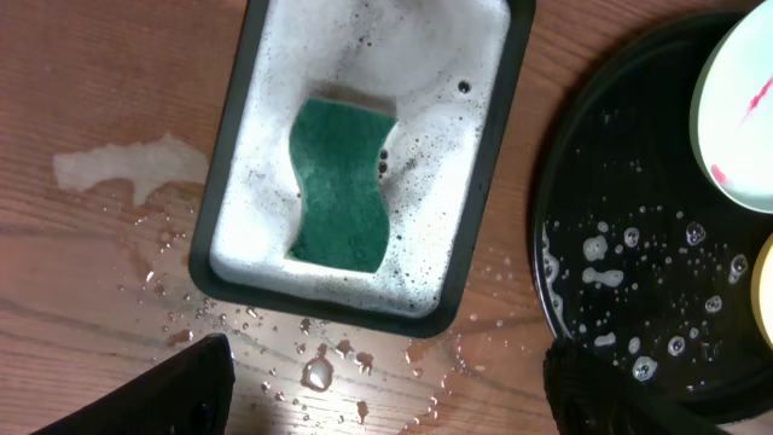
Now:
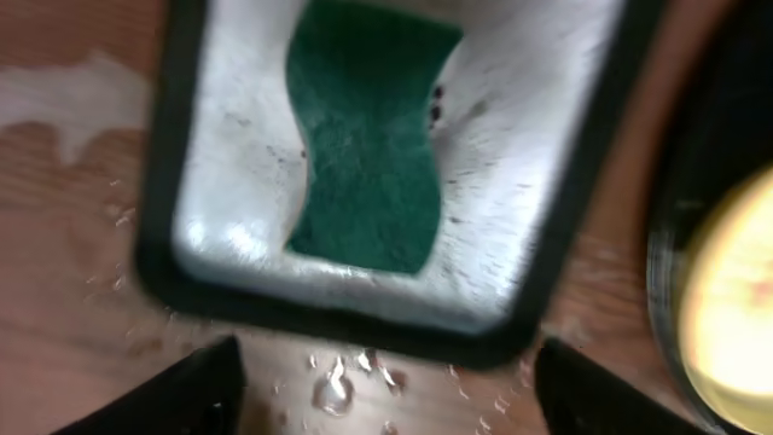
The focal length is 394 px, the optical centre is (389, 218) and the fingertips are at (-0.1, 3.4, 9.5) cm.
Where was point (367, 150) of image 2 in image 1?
[340, 190]
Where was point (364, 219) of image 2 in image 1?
[338, 234]
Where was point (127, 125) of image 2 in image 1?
[182, 179]
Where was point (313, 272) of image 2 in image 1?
[304, 275]
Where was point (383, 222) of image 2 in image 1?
[351, 235]
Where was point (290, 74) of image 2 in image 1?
[292, 145]
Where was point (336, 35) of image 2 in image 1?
[320, 122]
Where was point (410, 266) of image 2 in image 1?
[369, 265]
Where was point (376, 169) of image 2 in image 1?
[346, 202]
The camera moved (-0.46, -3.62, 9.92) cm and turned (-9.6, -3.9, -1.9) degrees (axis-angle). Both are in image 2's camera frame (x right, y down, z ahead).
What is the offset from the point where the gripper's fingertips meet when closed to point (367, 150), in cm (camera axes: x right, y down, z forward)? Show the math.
Match in image 1: (340, 190)
Lens distortion: small
With the camera's turn undone = (340, 190) rotated by (9.6, 3.9, 1.9) degrees = (368, 121)
Parallax in y = 121 - 150 = -29 px
Pixels from centre = 121 - 218 = -97 px
Depth = (focal length · move down - pixels from centre · move ahead) / parallax = (394 · (-3.62) - (-97) · 9.92) / (-29) = (-1426.28 - (-962.24)) / (-29) = -464.04 / (-29) = 16.0 cm
Right of the camera = (x - centre x) · depth / focal length = (367 - 389) · 16.0 / 394 = -0.9 cm
Down from the camera = (y - centre y) · depth / focal length = (150 - 218) · 16.0 / 394 = -2.8 cm
From the fingertips = (right, down, depth) - fingertips = (-0.9, -2.8, 16.0) - (-0.1, 3.4, 9.5) = (-0.8, -6.2, 6.5) cm
Would the fingertips close on that exact spot? no
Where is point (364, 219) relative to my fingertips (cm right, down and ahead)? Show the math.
Match in image 1: (338, 234)
Lens distortion: small
With the camera's turn undone = (338, 234) rotated by (9.6, 3.9, 1.9) degrees = (365, 167)
Parallax in y = 167 - 219 = -52 px
Pixels from centre = 167 - 218 = -51 px
Depth = (focal length · move down - pixels from centre · move ahead) / parallax = (394 · (-3.62) - (-51) · 9.92) / (-52) = (-1426.28 - (-505.92)) / (-52) = -920.36 / (-52) = 17.7 cm
Right of the camera = (x - centre x) · depth / focal length = (364 - 389) · 17.7 / 394 = -1.1 cm
Down from the camera = (y - centre y) · depth / focal length = (219 - 218) · 17.7 / 394 = 0.0 cm
From the fingertips = (right, down, depth) - fingertips = (-1.1, 0.0, 17.7) - (-0.1, 3.4, 9.5) = (-1.0, -3.4, 8.2) cm
Would the fingertips close on that exact spot? no
